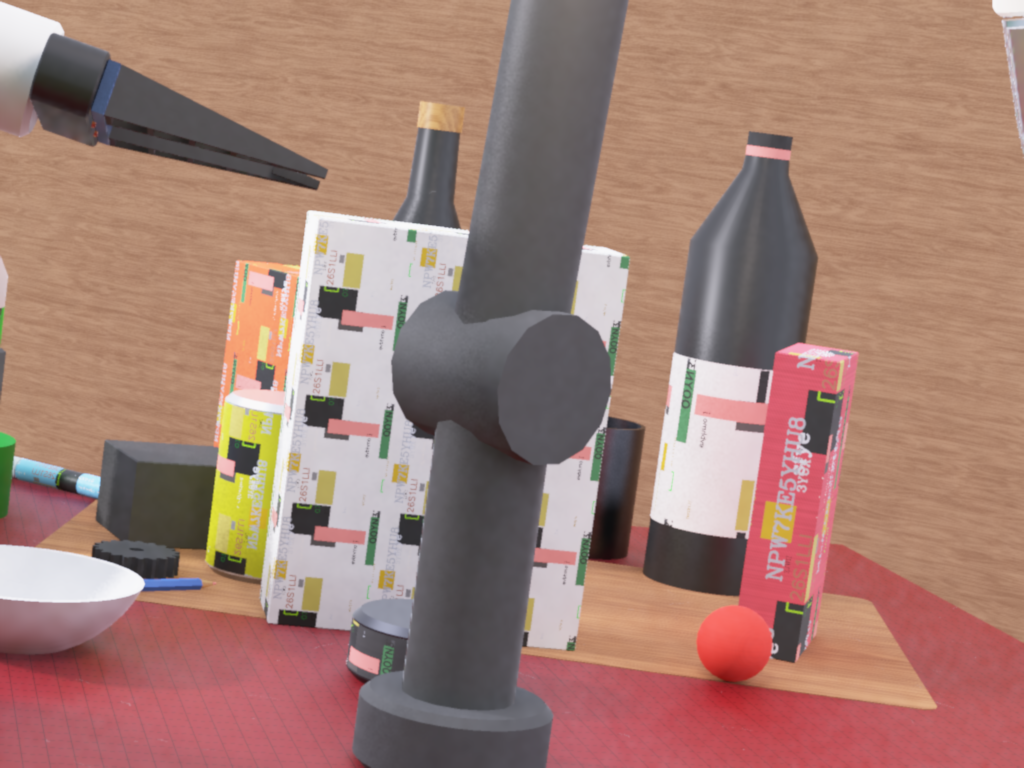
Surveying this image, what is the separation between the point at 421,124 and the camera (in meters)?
1.536

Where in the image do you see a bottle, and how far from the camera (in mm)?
(728, 370), 1546 mm

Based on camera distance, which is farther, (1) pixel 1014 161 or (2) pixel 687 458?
(1) pixel 1014 161

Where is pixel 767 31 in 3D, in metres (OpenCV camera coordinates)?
(0.533, -0.735, 4.829)

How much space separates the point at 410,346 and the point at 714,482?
55.1cm

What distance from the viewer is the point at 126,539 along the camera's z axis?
4.789 feet

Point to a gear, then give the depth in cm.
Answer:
(139, 558), 136.7 cm

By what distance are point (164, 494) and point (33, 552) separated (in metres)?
0.222

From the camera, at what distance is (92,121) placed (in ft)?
3.254

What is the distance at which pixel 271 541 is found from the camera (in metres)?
1.328

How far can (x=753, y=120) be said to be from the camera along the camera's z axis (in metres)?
4.851

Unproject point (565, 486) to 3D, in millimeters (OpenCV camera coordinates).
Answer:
(30, 58, 1319)

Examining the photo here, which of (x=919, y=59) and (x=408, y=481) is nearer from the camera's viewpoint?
(x=408, y=481)

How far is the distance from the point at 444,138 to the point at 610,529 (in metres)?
0.307

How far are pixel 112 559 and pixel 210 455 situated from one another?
15.9cm

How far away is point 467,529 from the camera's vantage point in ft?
3.364

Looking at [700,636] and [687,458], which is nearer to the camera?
[700,636]

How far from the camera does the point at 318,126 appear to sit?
5.403 m

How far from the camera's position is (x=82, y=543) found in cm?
144.9
